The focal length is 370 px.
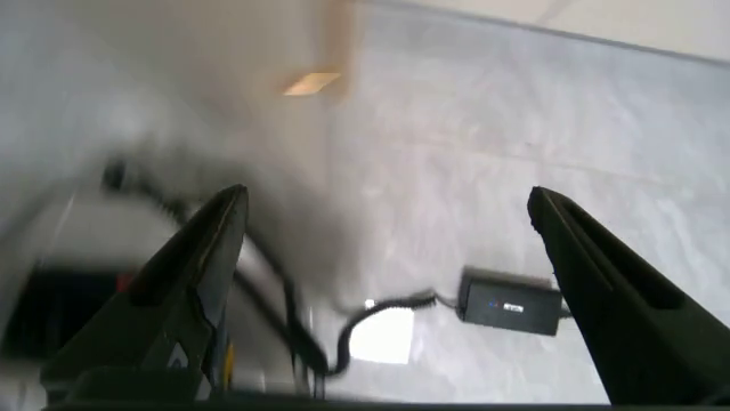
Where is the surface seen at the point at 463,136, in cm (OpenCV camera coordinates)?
(21.2, -14.4, 78.7)

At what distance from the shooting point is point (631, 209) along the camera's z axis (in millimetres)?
795

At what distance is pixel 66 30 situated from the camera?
0.767 meters

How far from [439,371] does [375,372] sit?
0.417 feet

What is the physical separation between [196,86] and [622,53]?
929 mm

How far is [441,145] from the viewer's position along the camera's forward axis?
0.783 meters

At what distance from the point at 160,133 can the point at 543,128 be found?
31.77 inches

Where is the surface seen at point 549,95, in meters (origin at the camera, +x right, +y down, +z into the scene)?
(0.406, -0.238, 0.808)

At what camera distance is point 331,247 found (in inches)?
29.93

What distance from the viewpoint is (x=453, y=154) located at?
78.3 centimetres

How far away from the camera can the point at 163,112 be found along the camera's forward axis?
76.1 cm

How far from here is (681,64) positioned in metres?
0.832

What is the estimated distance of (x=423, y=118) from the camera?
30.94 inches

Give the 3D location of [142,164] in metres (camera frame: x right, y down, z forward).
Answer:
(-0.452, -0.080, 0.756)

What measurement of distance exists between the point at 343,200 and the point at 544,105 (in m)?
0.482

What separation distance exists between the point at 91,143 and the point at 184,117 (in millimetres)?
190

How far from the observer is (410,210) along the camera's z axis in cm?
77.2
